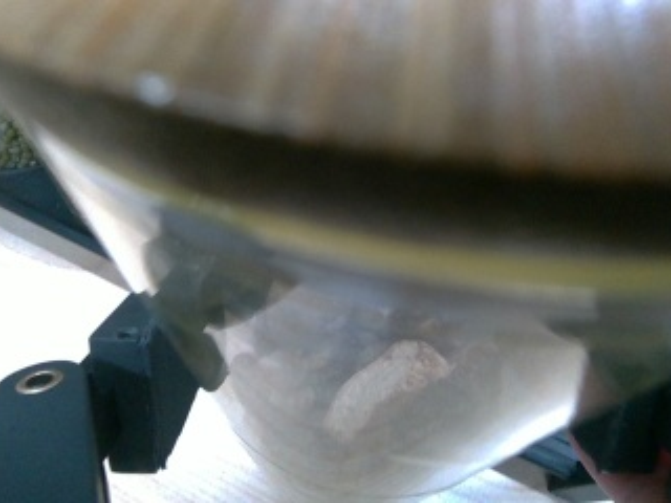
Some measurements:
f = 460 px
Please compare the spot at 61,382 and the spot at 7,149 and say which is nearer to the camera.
The spot at 61,382.
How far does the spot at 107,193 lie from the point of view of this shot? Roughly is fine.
20 cm.
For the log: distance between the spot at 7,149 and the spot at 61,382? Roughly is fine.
20 cm.
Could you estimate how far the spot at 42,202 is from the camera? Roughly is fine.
21 cm.
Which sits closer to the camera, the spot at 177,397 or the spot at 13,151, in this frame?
The spot at 177,397.
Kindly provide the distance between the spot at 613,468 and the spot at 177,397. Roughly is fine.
7 cm.
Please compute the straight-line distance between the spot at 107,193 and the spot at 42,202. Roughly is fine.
4 cm.
